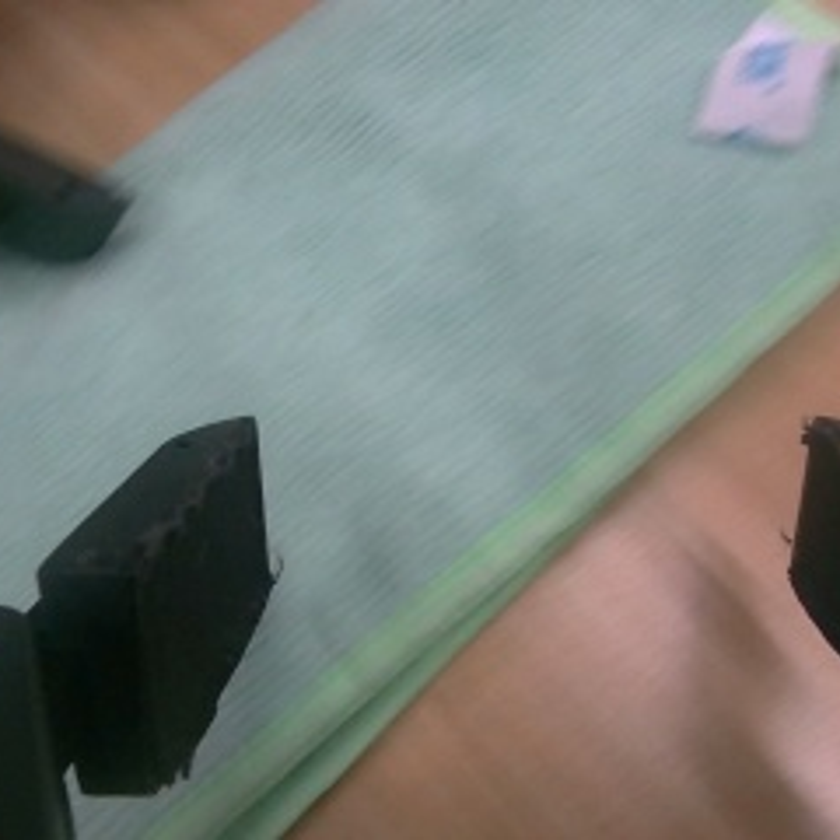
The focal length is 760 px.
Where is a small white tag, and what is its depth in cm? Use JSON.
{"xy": [768, 82], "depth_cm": 16.3}
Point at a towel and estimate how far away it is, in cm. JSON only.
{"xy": [390, 299], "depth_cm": 15.1}
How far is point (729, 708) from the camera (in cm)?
11.4
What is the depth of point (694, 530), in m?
0.126
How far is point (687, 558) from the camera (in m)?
0.124
